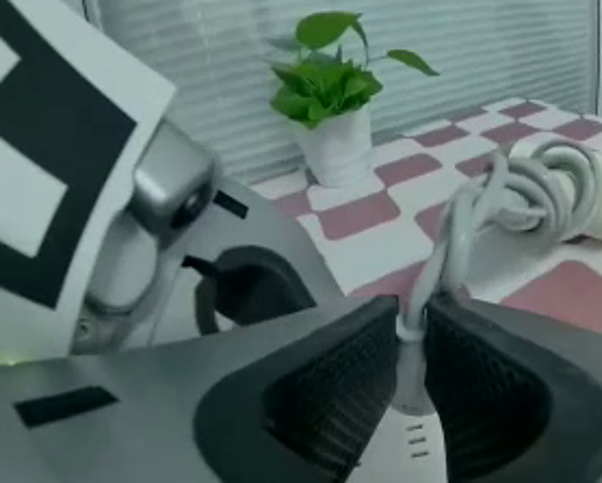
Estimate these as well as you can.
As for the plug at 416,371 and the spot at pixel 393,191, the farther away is the spot at pixel 393,191.
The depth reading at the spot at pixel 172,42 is 44.5 centimeters.
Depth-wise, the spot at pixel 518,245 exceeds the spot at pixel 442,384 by 13.4 centimeters.
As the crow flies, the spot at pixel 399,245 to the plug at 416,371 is 19.2 centimeters.
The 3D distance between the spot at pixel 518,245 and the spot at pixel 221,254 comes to 22.8 centimeters.
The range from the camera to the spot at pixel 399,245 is 29.6 centimeters.
